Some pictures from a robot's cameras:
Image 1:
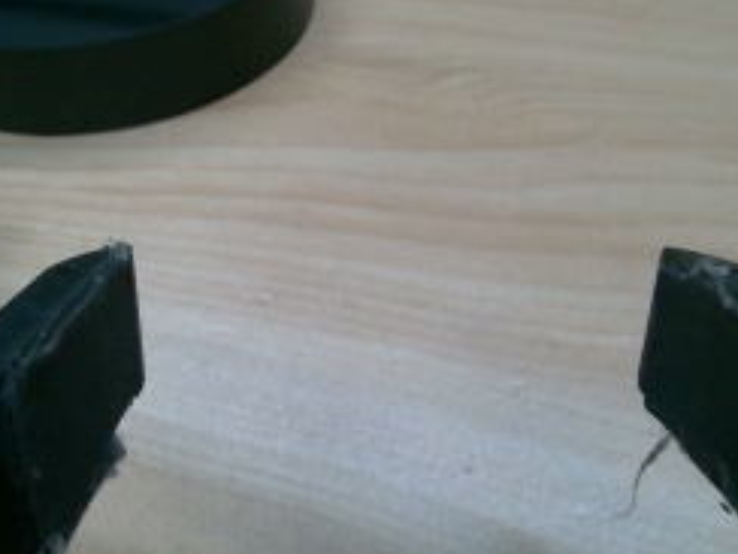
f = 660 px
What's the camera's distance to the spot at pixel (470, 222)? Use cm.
roughly 17.3 centimetres
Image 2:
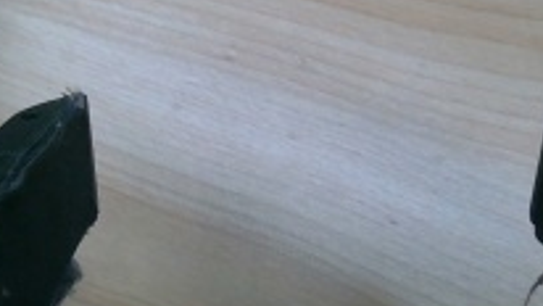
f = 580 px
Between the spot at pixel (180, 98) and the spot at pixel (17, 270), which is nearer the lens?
the spot at pixel (17, 270)
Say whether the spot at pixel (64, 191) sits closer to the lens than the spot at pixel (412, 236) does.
yes
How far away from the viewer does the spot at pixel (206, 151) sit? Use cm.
roughly 14.2 centimetres
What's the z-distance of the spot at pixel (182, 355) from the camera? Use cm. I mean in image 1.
roughly 14.5 centimetres
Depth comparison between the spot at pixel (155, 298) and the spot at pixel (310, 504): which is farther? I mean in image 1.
the spot at pixel (155, 298)
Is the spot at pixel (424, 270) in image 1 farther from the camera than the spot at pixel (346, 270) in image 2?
yes
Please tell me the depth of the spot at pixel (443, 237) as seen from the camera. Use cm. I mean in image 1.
roughly 16.9 centimetres
